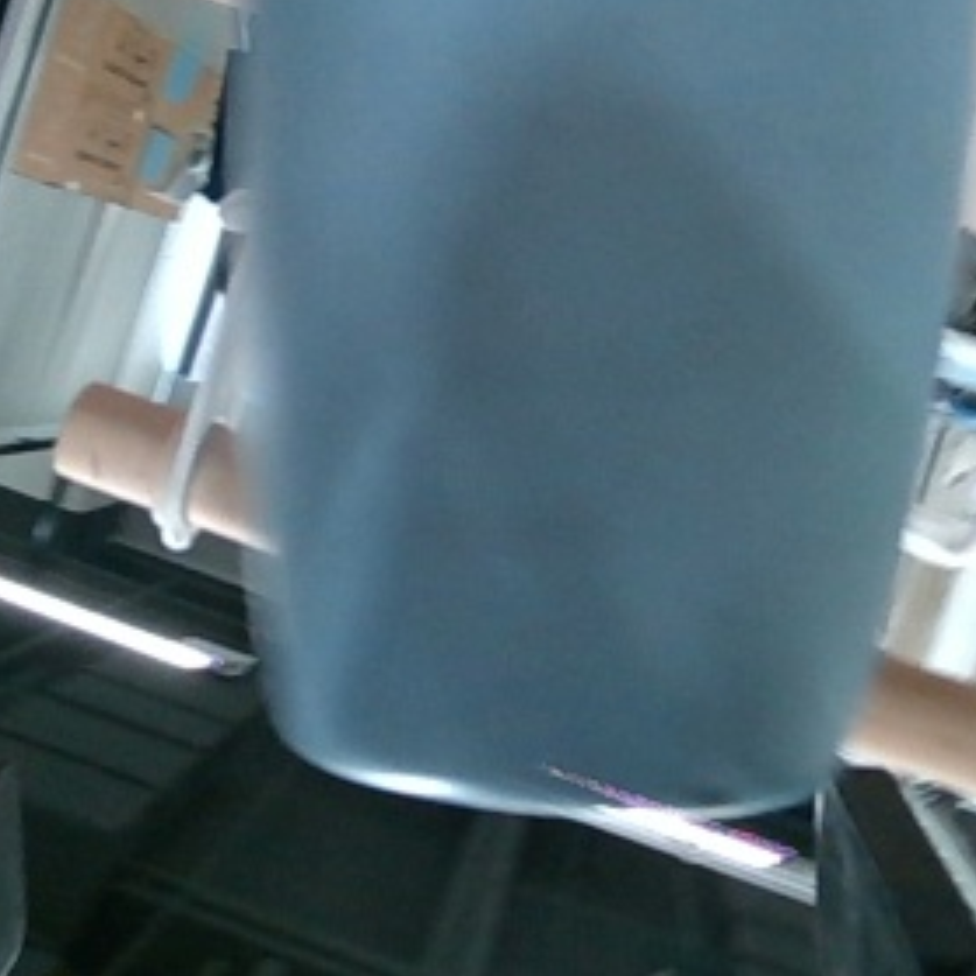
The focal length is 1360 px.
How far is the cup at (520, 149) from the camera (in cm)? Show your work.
Physical size: about 6.2 cm
Opposite edges: (251, 137), (961, 170)
Size in pixels = sqrt((961 - 251)^2 + (170 - 137)^2) = 711 px
Distance = focal length * physical size / size in pixels = 1360 * 6.2 / 711 = 11.9 cm
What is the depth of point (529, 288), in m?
0.11
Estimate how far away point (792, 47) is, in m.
0.11
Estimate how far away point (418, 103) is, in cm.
11.1
